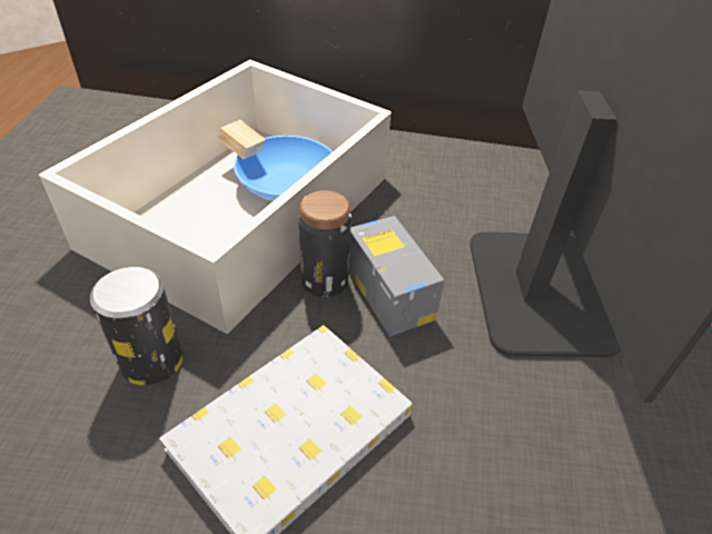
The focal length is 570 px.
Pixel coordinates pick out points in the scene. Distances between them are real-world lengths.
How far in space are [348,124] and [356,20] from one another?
221 millimetres

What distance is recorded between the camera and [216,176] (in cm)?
89.9

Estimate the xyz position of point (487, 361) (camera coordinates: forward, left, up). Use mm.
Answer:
(672, -158, -113)

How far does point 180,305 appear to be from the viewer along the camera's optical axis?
706 mm

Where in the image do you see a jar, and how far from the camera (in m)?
(324, 243), 0.660 m

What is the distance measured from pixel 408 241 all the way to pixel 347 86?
47.5 centimetres

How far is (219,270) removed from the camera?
0.619 meters

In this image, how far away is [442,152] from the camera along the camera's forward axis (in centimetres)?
98.2

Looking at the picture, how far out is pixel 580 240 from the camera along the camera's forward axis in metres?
0.621

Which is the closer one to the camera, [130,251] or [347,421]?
[347,421]

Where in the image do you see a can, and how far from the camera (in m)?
(138, 325), 0.563 m

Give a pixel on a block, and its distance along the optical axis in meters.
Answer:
(241, 139), 0.858 meters

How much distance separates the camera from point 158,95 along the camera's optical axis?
1.140 metres

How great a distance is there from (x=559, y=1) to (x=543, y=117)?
0.468 ft

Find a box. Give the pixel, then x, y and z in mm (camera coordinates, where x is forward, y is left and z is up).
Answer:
[394,275], at (663, -45, -10)

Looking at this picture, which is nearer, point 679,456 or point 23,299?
point 679,456

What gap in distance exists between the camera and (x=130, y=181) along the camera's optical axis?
0.802 m

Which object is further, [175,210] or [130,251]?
[175,210]

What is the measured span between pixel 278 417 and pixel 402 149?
55.8 centimetres

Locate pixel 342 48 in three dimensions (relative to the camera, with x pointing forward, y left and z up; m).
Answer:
(1.011, 0.024, 0.388)

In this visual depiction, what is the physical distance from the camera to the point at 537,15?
0.915 metres
